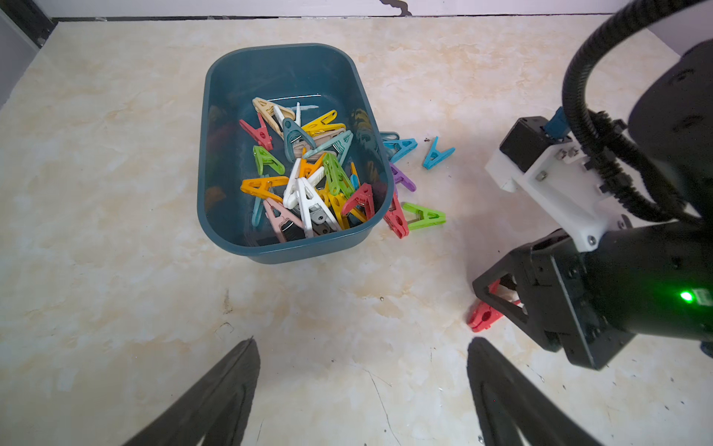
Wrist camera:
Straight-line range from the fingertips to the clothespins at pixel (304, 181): 17cm.
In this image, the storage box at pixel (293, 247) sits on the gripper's left.
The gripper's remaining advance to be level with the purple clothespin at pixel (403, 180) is 22cm.
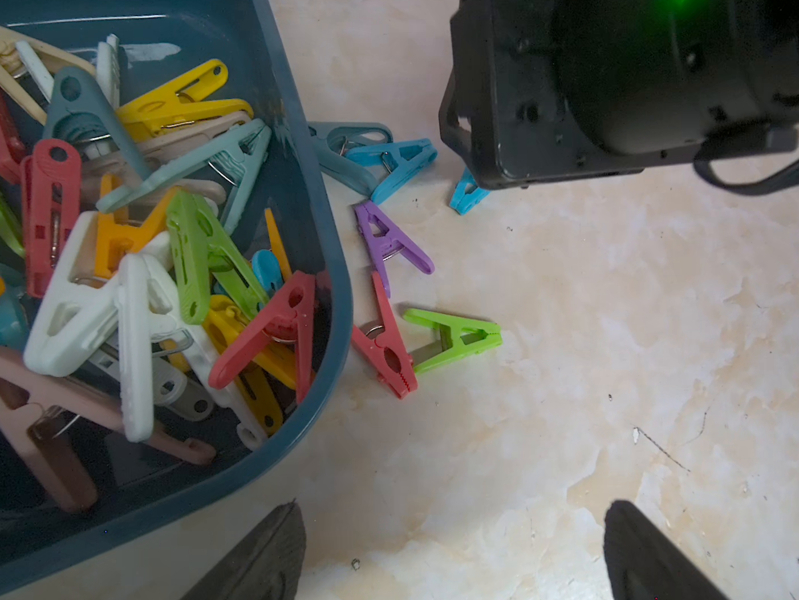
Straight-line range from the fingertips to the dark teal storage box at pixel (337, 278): 7cm.
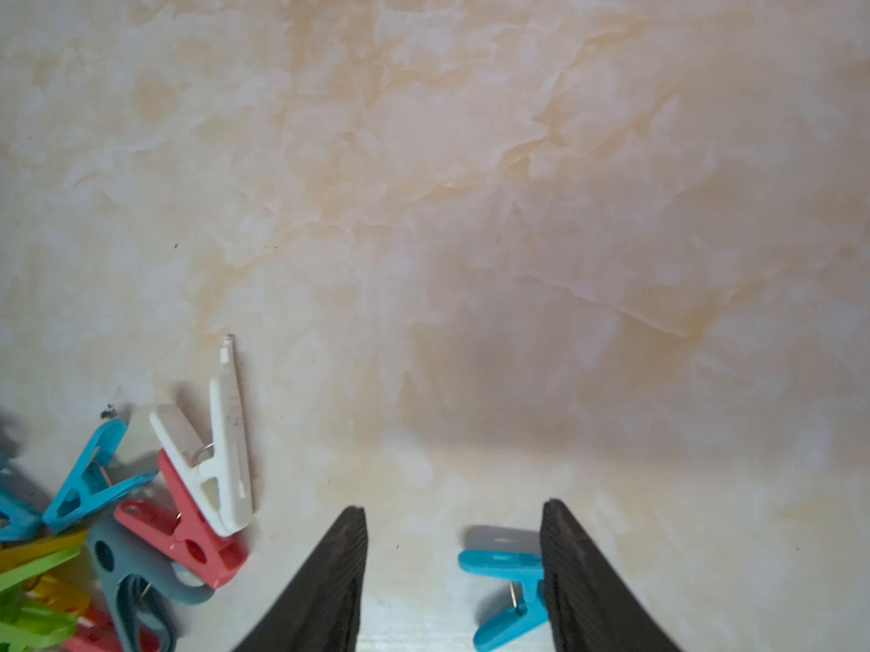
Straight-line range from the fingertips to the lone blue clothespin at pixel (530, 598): 6cm.
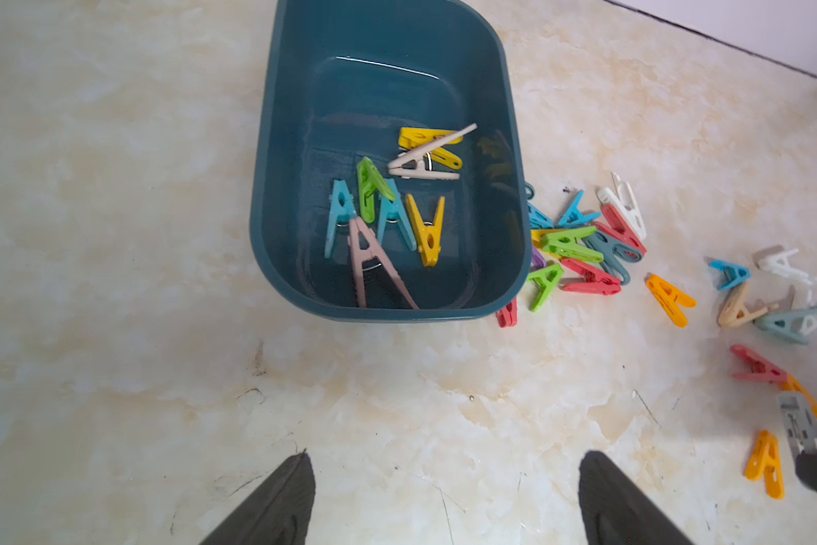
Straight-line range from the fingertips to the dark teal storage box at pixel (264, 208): 15cm.
